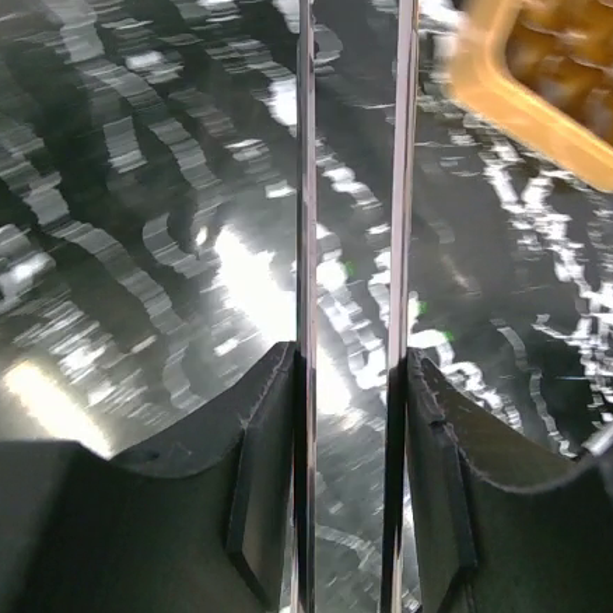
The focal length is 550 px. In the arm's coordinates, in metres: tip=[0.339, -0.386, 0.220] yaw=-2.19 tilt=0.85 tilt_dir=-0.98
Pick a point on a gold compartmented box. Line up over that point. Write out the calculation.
Gold compartmented box: pixel (598, 49)
Going straight down, the gripper lands at: (230, 287)
Error right in the image: about 0.246 m
Error up in the image: about 0.165 m
Image right, in the arm's axes = (cos(yaw), sin(yaw)) = (cos(-2.19), sin(-2.19)) = (-0.580, -0.814)
Image up, in the arm's axes = (-sin(yaw), cos(yaw)) = (0.814, -0.580)
Move = error right * image right + error up * image up = 0.246 * (-0.580, -0.814) + 0.165 * (0.814, -0.580) = (-0.008, -0.296) m
Target = tip + move = (0.339, -0.386) + (-0.008, -0.296) = (0.331, -0.682) m
Distance to move = sqrt((-0.008)^2 + (-0.296)^2) = 0.296 m
Lined up to begin with (within 0.02 m)? 0.296 >= 0.02, so no
